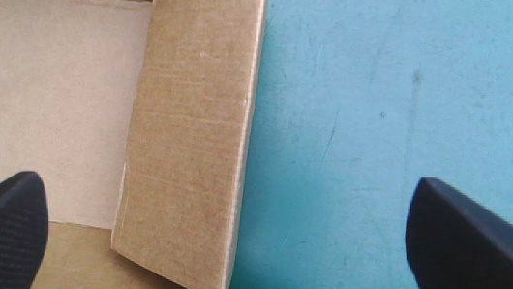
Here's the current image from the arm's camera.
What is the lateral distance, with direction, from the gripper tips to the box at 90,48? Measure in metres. Left by 0.106 metres
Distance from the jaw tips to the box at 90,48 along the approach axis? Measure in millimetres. Roughly 257 millimetres
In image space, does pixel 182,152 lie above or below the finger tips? Above
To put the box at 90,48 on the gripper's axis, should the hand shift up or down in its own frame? Down
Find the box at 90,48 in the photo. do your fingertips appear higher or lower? Lower
